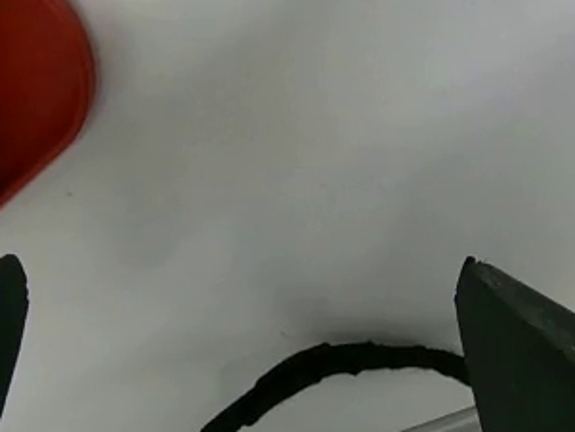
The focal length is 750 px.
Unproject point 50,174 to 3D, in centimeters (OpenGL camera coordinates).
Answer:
(-8.0, 1.4, -25.0)

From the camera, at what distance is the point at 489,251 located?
0.225 m

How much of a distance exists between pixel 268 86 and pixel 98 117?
5.8 cm

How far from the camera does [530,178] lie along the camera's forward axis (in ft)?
0.682

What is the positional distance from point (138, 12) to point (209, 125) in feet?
0.127

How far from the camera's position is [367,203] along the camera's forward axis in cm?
22.6

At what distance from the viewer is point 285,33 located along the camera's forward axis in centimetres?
20.1

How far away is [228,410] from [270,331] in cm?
4.1

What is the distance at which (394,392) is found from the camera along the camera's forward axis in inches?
10.53

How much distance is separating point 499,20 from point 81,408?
236 millimetres

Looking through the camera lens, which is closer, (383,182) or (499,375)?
(499,375)

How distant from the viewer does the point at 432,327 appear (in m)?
0.248

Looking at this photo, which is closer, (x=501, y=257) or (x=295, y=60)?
(x=295, y=60)

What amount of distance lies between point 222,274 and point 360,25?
0.103m

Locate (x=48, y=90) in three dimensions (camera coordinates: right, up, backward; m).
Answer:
(-0.073, 0.038, -0.225)

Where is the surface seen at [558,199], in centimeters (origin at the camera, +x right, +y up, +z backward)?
(7.5, 0.5, -20.9)

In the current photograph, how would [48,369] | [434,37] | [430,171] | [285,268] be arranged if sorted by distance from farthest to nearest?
[48,369]
[285,268]
[430,171]
[434,37]

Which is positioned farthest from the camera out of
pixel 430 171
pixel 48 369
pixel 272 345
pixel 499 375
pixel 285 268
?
pixel 48 369

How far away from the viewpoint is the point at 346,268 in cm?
24.2

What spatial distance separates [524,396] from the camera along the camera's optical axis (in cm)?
11.3

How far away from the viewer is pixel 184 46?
0.691 feet

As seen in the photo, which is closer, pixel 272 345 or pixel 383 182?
pixel 383 182

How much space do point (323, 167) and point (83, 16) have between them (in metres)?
0.083
